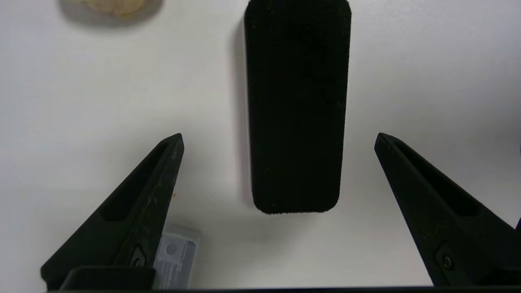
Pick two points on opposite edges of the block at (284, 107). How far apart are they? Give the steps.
Physical size ~ 5.5 cm
Endpoints: (248, 107), (345, 107)
Size in pixels = 345 - 248 = 97 px
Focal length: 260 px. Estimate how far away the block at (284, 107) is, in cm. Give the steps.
Depth = focal length * physical size / size in pixels = 260 * 5.5 / 97 = 14.7 cm
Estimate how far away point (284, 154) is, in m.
0.157
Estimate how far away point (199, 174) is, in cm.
20.0
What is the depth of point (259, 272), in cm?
23.0
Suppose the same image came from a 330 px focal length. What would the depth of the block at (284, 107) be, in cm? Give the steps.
Depth = focal length * physical size / size in pixels = 330 * 5.5 / 97 = 18.7 cm
